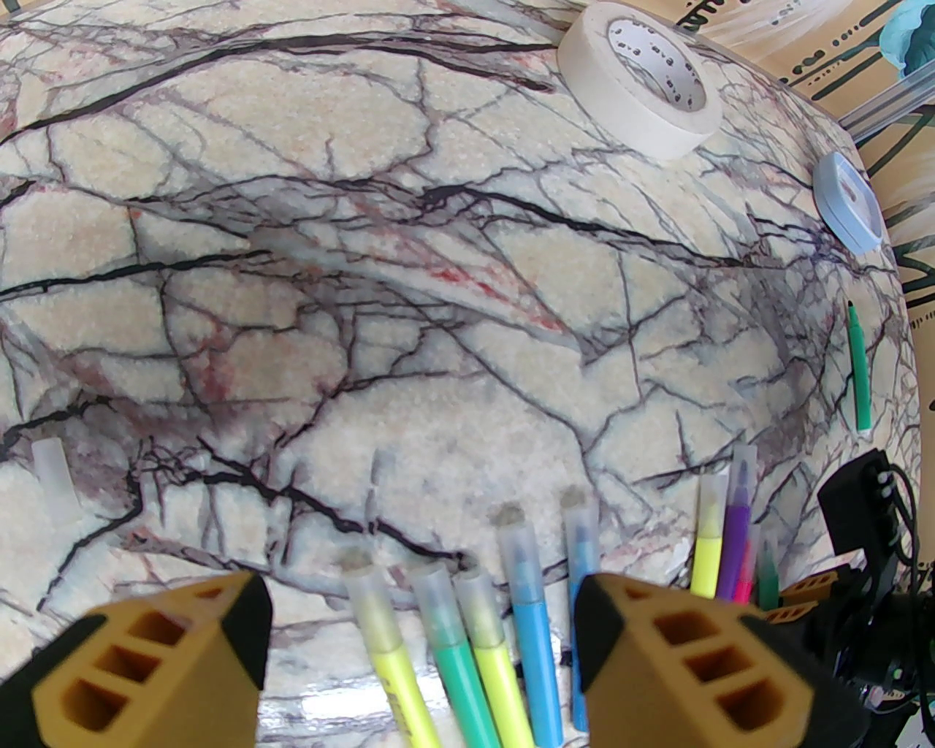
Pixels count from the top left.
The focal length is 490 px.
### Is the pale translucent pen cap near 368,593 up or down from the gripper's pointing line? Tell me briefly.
Go down.

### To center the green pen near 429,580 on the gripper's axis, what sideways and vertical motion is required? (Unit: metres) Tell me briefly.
You'd move 0.010 metres to the right and 0.078 metres down.

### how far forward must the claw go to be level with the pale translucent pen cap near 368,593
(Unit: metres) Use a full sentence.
The pale translucent pen cap near 368,593 lies ahead of the gripper tips, along the gripper axis, by 0.052 metres.

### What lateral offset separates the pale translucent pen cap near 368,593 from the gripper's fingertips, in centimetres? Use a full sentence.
Seen from the wrist camera, the pale translucent pen cap near 368,593 is offset from the fingertips by 1.4 centimetres to the left.

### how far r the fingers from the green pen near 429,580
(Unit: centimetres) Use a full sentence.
Distance from the claw tips to the green pen near 429,580 is estimated at 9.8 centimetres.

